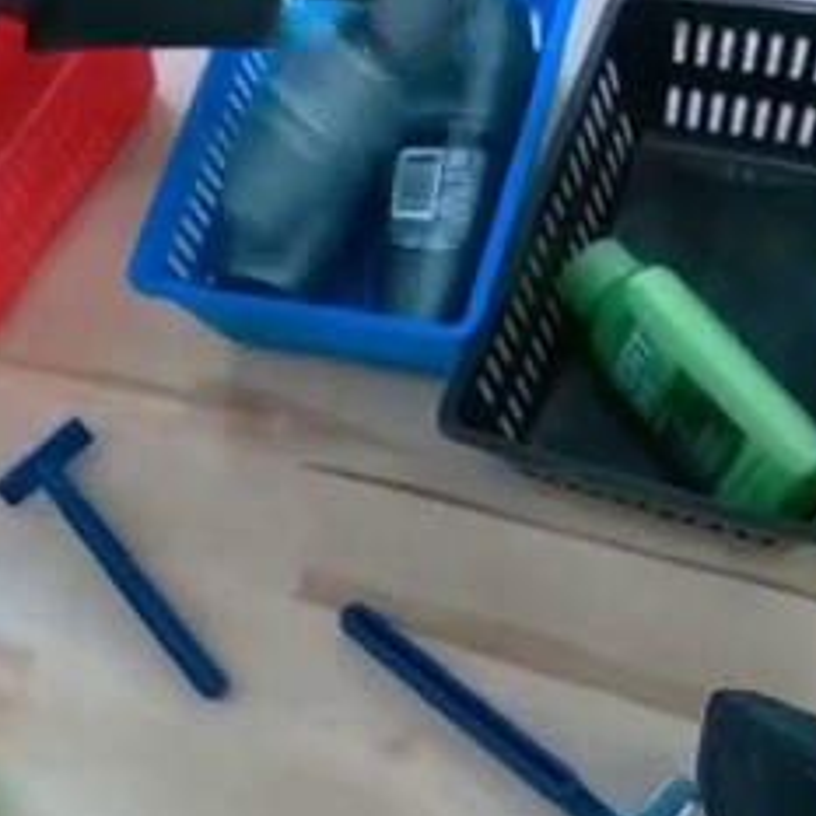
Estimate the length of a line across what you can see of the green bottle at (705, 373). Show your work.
True size ~ 3.5 cm
Opposite edges: (648, 428), (740, 342)
Size in the image = sqrt((740 - 648)**2 + (428 - 342)**2) = 126 px
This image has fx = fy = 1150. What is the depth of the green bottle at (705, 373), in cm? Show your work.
Depth = focal length * true size / size in the image = 1150 * 3.5 / 126 = 31.9 cm
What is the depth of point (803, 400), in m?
0.335
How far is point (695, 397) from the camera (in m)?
0.314
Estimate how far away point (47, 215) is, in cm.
42.9
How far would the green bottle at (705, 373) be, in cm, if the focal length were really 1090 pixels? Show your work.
Depth = focal length * true size / size in the image = 1090 * 3.5 / 126 = 30.3 cm
